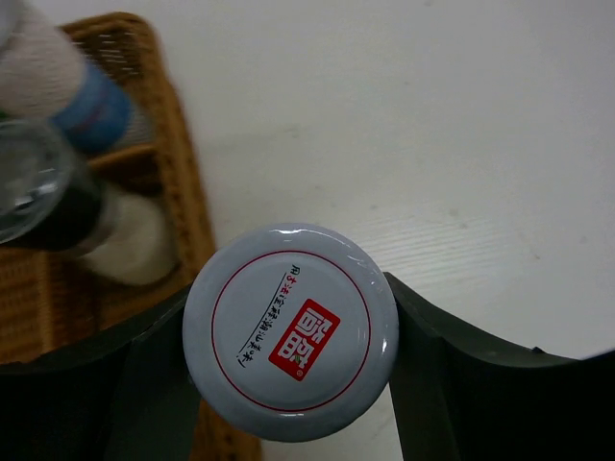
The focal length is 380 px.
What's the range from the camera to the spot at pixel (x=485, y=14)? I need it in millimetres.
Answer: 338 millimetres
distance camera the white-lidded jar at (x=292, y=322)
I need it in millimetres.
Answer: 99 millimetres
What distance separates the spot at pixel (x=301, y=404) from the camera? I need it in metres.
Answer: 0.094 metres
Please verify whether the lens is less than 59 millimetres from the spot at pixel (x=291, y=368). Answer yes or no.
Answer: No
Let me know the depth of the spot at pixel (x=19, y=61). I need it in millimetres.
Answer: 192 millimetres
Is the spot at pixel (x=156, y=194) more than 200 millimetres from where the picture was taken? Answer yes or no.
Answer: Yes
